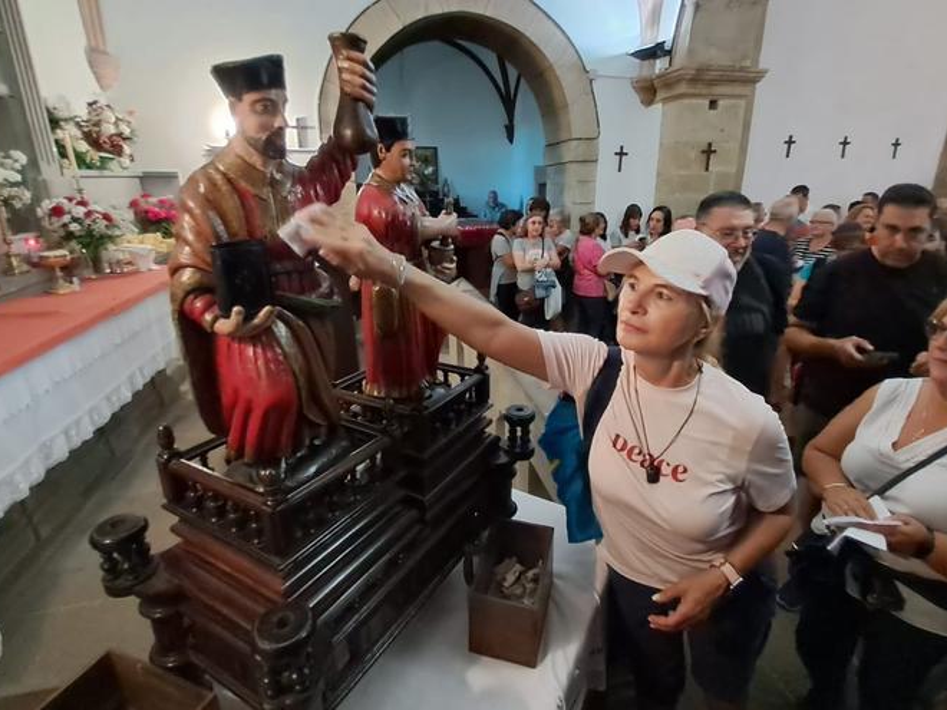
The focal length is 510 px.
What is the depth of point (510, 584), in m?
1.362
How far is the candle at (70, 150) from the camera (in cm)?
432.4
